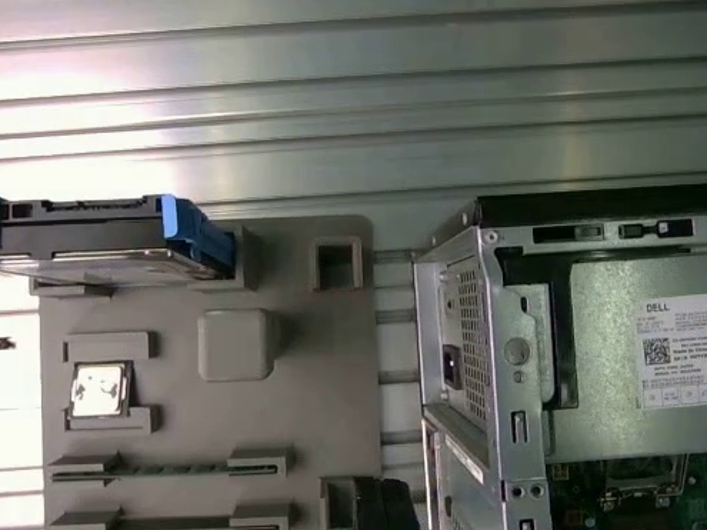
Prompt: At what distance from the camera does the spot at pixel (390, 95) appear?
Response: Approximately 38.7 cm

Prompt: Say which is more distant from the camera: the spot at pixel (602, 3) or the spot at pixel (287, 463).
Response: The spot at pixel (602, 3)

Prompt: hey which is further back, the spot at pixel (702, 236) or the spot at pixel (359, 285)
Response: The spot at pixel (359, 285)

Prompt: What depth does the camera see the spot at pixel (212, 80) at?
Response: Approximately 38.3 cm

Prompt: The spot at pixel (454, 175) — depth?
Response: Approximately 38.4 cm

